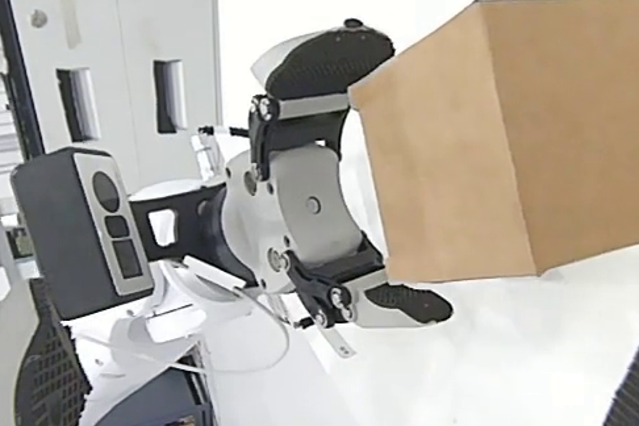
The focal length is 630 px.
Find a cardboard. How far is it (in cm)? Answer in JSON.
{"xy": [529, 136], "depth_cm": 18.1}
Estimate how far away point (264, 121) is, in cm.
27.2
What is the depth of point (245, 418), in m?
4.316
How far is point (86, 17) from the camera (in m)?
0.837
